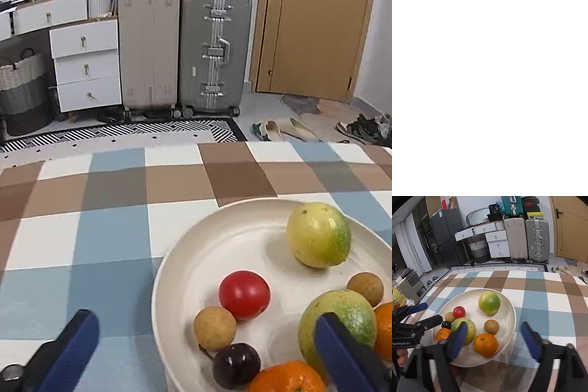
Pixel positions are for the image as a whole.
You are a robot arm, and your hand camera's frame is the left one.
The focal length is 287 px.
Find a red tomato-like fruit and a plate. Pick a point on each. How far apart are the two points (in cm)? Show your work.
Red tomato-like fruit: at (244, 295), depth ~ 17.0 cm
Plate: at (168, 315), depth ~ 17.2 cm
Gap across the image ~ 4.9 cm
Depth gap = 17.2 - 17.0 = 0.2 cm
Distance = sqrt(gap across the image**2 + depth gap**2) = sqrt(4.9**2 + 0.2**2) = 4.9 cm
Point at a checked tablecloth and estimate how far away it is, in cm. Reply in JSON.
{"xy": [75, 240], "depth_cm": 23.4}
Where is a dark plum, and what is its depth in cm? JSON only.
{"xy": [236, 366], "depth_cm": 14.2}
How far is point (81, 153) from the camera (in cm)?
126.8
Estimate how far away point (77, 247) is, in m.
0.23
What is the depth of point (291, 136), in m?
1.45
